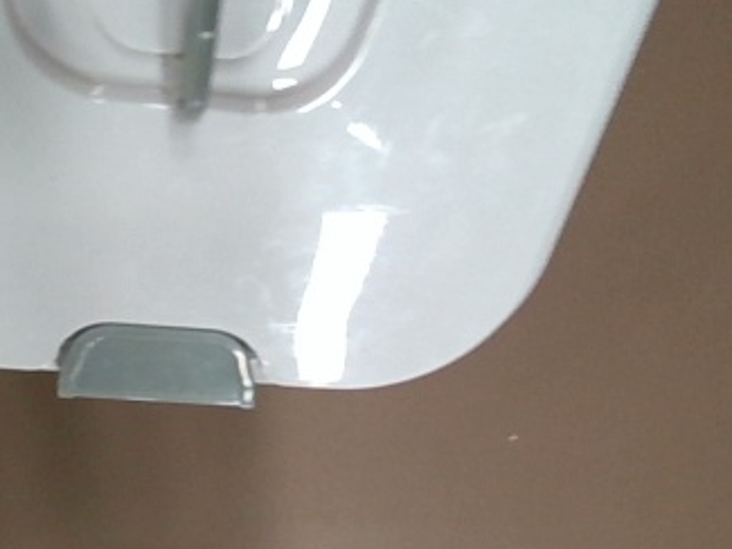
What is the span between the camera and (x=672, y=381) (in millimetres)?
532

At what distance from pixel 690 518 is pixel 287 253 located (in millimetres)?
461

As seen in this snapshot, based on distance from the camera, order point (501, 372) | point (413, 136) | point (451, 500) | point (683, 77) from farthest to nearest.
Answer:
1. point (451, 500)
2. point (501, 372)
3. point (683, 77)
4. point (413, 136)

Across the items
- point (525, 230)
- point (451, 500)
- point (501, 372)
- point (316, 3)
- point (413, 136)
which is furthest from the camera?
point (451, 500)

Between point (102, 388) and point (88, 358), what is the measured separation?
0.44 inches

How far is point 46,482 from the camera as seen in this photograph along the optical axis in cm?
50.4

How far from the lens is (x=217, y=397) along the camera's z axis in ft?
0.907

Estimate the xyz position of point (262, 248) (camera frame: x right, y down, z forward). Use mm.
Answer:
(-30, -7, 254)

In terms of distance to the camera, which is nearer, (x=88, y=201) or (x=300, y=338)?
(x=88, y=201)

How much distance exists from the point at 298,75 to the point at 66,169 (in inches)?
2.63

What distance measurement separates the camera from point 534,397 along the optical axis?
0.523 metres

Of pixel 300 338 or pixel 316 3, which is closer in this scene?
pixel 316 3

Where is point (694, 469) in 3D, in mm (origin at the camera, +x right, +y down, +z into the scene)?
(207, 125, 581)

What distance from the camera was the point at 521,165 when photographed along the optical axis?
0.252m

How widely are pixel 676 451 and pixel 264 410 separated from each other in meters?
0.262

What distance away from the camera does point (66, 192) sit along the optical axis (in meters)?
0.233

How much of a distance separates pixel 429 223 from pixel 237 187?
0.057 meters

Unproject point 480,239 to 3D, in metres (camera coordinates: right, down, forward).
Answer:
(0.033, -0.010, 0.264)

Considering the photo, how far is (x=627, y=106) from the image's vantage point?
426mm

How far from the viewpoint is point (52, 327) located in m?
0.258

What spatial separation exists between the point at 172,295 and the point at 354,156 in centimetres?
6.8

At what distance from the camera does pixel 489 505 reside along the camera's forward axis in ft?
1.879

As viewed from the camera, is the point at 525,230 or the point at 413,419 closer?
the point at 525,230
